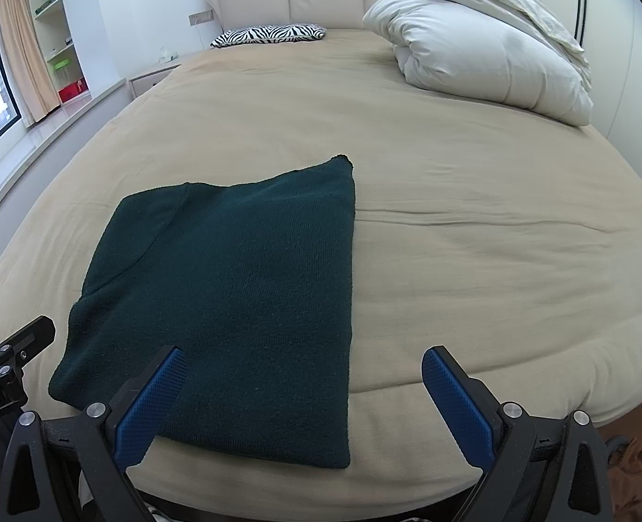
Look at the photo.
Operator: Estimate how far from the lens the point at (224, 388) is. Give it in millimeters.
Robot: Close to 226 mm.
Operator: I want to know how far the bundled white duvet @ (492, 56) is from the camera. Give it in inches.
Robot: That's 23.4 in.
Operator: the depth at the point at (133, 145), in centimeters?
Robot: I'd estimate 59.2 cm.
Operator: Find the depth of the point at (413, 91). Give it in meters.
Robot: It's roughly 0.742 m from the lens.
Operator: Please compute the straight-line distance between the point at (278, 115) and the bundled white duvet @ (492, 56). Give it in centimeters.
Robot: approx 69.0 cm
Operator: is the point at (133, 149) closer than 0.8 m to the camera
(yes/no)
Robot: Yes.
